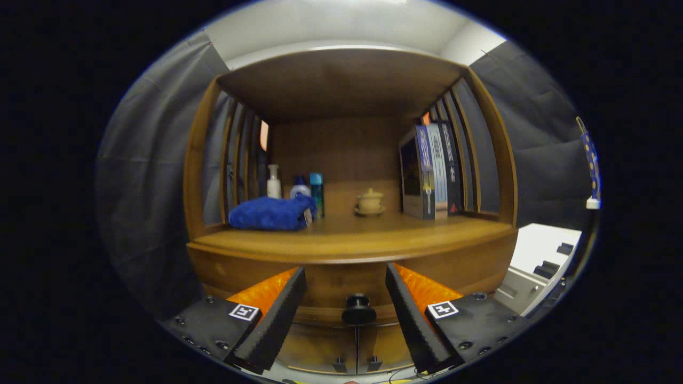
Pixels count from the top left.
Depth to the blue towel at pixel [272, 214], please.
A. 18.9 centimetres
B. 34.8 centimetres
B
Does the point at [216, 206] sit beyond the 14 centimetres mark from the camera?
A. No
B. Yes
B
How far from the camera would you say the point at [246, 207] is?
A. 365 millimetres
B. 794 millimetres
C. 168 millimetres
A
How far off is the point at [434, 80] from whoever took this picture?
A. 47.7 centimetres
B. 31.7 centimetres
B
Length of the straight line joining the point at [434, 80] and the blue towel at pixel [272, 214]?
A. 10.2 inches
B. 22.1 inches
B
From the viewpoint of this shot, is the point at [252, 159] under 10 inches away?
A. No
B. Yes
A
